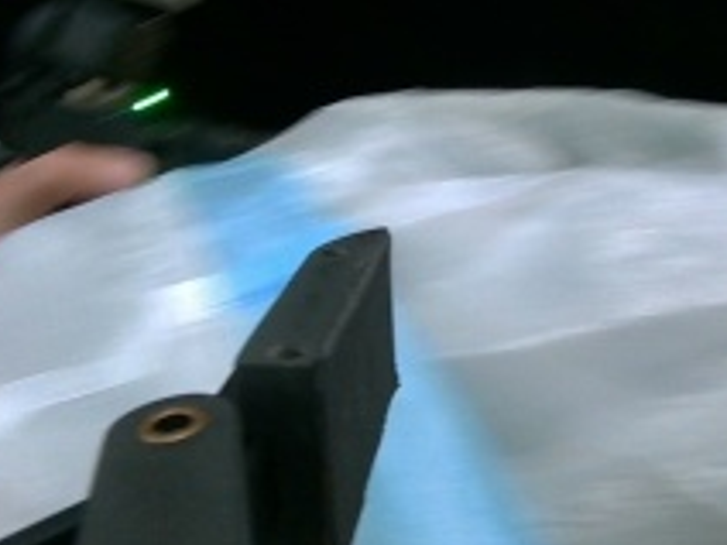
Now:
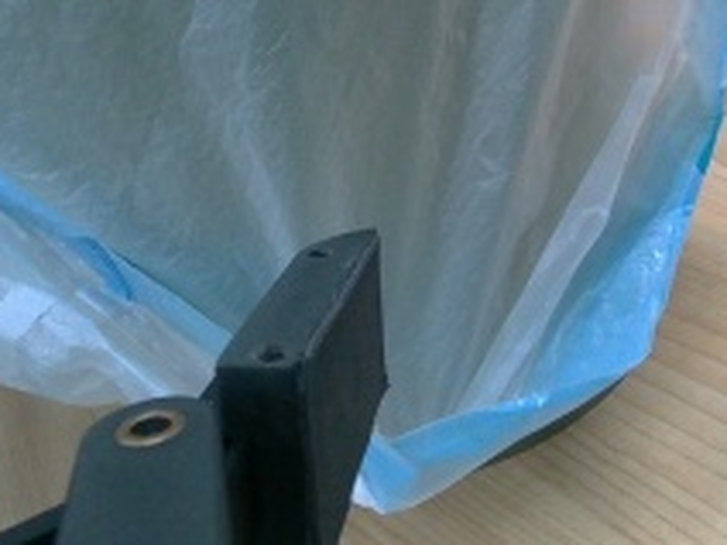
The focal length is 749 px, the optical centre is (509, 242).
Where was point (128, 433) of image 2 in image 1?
on the gripper
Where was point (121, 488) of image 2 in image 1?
on the gripper
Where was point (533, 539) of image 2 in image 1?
out of view
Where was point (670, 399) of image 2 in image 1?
out of view
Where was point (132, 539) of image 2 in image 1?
on the gripper
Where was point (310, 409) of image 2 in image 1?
on the gripper
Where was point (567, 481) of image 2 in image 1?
out of view
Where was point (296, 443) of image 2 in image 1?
on the gripper
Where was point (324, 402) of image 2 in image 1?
on the gripper
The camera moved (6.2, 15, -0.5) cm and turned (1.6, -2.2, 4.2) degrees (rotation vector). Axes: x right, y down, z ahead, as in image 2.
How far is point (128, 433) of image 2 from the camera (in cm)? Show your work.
Match in image 1: it moves with the camera, so can't triangulate
Estimated depth ~ 7.0 cm
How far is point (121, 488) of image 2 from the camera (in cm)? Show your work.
Match in image 1: it moves with the camera, so can't triangulate
Estimated depth ~ 6.2 cm
